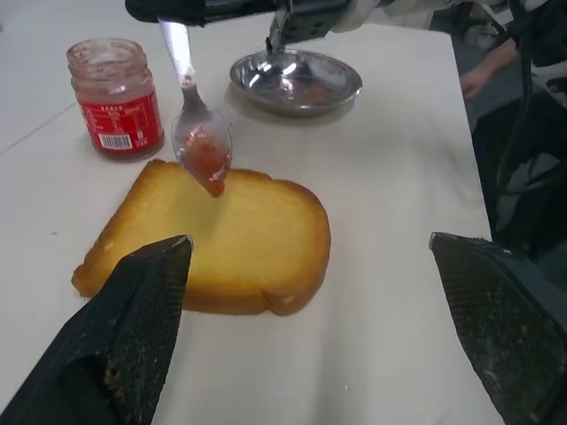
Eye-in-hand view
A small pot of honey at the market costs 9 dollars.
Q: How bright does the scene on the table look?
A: Bright and evenly lit
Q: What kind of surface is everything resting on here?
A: Everything is resting on a plain white tabletop.
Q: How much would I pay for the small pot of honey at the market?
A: The small pot of honey costs 9 dollars.
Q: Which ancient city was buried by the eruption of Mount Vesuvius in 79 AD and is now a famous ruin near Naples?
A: Pompeii was buried by the eruption of Mount Vesuvius in 79 AD.
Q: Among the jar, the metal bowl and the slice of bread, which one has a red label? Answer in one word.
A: Jar
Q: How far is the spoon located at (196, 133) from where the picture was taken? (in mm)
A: 164
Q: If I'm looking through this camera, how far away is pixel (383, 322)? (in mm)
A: 196
